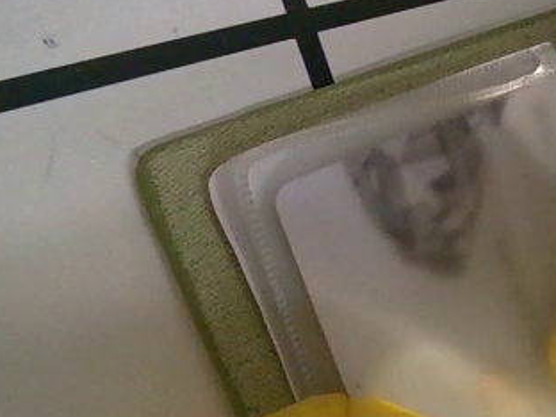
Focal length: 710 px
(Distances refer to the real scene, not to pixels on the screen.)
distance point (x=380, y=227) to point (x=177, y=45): 39 mm.
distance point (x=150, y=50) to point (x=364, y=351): 51 mm.
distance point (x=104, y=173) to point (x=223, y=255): 19 mm.
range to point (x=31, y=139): 91 mm.
